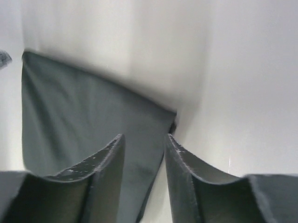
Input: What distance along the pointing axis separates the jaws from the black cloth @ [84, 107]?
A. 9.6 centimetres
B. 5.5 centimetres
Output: A
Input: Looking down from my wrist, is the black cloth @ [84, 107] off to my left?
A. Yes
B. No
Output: A
